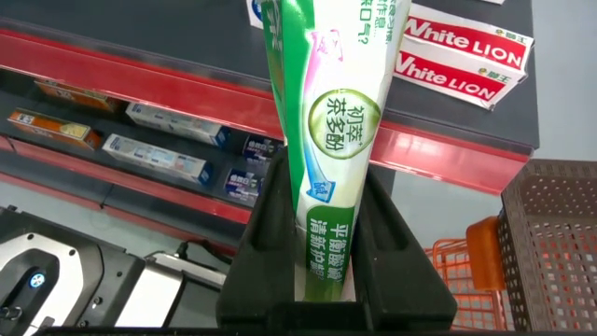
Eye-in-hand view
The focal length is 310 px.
### What's the distance to the spot at pixel (249,80) from the camera position, in inches? A rough figure will do.
11

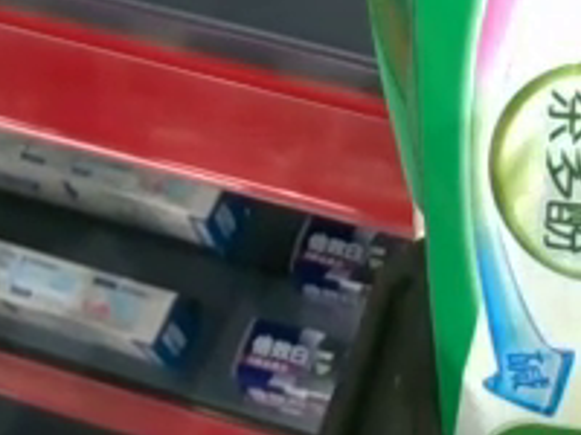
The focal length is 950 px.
### What's the distance to the spot at pixel (213,155) from the camera position, in inches? A rough figure will do.
12

